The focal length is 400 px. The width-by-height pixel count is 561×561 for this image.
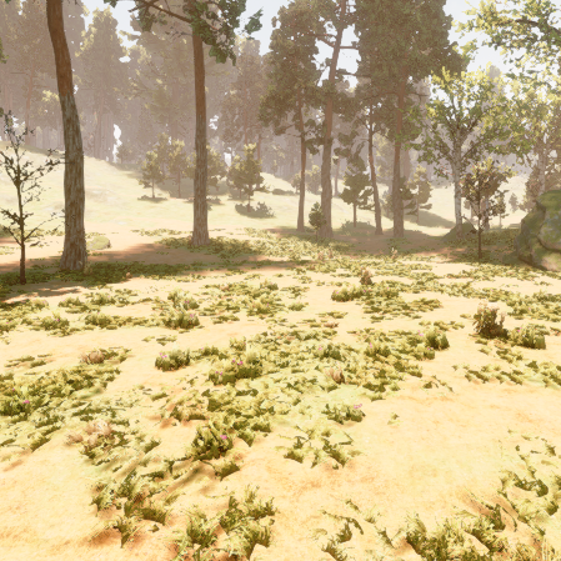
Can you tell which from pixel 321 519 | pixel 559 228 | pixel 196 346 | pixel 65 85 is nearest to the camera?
pixel 321 519

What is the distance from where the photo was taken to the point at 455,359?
309 inches

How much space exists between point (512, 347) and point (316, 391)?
4.80 metres

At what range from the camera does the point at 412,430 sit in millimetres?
5436

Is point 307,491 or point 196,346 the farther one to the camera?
point 196,346

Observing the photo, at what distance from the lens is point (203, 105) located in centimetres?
2755

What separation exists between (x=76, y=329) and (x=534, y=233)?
24683 millimetres

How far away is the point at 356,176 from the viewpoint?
4642 cm

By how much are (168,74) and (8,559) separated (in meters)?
81.0

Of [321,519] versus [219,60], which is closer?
[321,519]

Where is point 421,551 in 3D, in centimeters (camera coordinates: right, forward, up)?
(118, 350, -220)

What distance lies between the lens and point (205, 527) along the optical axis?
3.87 m

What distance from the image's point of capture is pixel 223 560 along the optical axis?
12.0ft

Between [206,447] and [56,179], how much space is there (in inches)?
2383

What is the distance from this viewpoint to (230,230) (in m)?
37.9

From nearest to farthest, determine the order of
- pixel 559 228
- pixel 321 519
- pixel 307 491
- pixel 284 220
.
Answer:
1. pixel 321 519
2. pixel 307 491
3. pixel 559 228
4. pixel 284 220

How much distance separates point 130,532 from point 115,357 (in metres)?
4.53

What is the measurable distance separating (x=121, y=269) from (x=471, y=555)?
20137 mm

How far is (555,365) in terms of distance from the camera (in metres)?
7.31

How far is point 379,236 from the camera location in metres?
42.3

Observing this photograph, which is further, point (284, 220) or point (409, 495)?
point (284, 220)

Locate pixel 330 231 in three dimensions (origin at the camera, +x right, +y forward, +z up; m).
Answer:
(5.38, 41.43, 5.33)

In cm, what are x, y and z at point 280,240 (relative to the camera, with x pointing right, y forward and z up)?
(12, 3462, 366)
